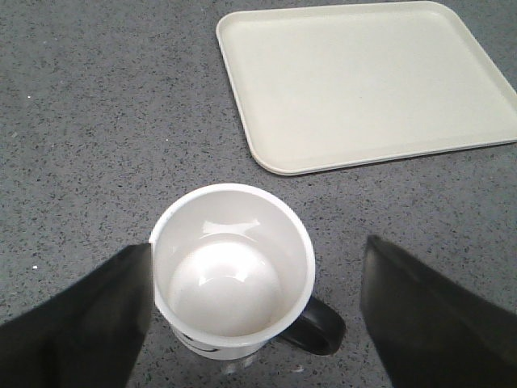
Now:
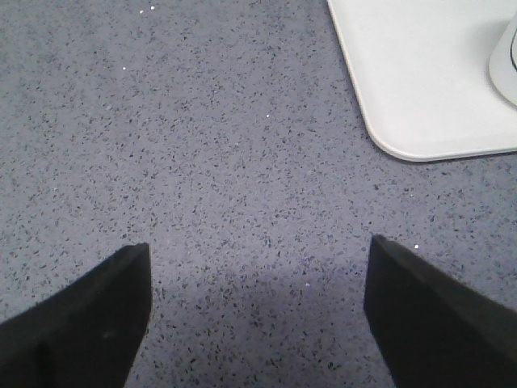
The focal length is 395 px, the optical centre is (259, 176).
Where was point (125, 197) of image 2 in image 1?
[34, 219]
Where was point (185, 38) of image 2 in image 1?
[88, 68]
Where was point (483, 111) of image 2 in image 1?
[340, 133]
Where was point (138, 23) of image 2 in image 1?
[42, 53]
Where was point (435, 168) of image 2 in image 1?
[303, 180]
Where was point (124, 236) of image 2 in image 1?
[35, 254]
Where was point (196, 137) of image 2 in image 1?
[101, 161]
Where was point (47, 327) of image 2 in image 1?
on the gripper
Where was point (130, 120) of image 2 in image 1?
[36, 147]
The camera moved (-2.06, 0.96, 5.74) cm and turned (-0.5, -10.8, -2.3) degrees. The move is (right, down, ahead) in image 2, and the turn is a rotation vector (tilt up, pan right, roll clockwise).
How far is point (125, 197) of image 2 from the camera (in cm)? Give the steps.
In image 1: (34, 219)
Lens distortion: small
Without the rotation = (34, 219) rotated by (0.5, 10.8, 2.3) degrees = (123, 205)
Disparity in y = 205 − 197 = 8 px, too small to triangulate
Estimated depth ≈ 27.9 cm
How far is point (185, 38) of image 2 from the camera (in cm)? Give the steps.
In image 1: (88, 68)
Lens distortion: small
Without the rotation = (88, 68) rotated by (0.5, 10.8, 2.3) degrees = (175, 66)
Disparity in y = 66 − 38 = 28 px
Pixels from centre = 66 − 176 = -110 px
Depth = (focal length × move down − pixels from centre × move ahead) ÷ disparity = (395 × 0.96 − (-110) × 5.74) ÷ 28 = (379.2 − (-631.4)) ÷ 28 = 1010.6 ÷ 28 = 36.1 cm
